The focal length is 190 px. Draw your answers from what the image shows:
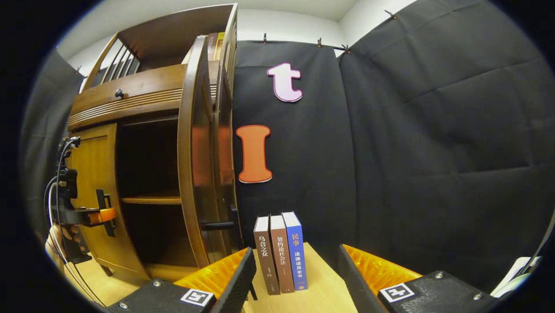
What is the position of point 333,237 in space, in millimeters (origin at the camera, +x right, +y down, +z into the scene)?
(300, 495, 899)

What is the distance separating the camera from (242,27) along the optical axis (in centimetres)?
154.3

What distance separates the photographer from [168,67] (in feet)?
1.172

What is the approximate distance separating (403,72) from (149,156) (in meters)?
1.205

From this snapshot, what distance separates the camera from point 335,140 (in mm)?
966

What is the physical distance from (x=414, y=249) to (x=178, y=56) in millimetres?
1524

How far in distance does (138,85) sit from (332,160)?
91.0 cm

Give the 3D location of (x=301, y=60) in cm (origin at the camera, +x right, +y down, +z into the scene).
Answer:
(13.9, -67.7, 101.6)

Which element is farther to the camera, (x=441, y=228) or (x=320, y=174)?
(x=320, y=174)

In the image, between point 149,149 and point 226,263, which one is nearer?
point 226,263

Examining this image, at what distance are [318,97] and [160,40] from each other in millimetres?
914

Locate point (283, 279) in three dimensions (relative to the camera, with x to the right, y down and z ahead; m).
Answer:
(0.013, 0.411, 0.445)

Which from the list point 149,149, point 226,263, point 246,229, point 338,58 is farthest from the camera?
point 338,58

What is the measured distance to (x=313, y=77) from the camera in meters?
1.005

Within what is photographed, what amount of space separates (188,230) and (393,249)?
35.46 inches

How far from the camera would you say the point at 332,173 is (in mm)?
943

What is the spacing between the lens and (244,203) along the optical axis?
892 millimetres

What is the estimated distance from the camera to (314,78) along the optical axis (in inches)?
39.53

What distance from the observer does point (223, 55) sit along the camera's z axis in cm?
42.7

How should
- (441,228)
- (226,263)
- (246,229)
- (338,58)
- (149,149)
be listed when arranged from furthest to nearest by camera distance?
1. (338,58)
2. (246,229)
3. (149,149)
4. (441,228)
5. (226,263)

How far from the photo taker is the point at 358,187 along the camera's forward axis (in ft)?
3.087

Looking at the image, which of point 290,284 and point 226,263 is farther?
point 290,284

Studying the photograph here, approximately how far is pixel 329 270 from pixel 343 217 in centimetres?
41.3
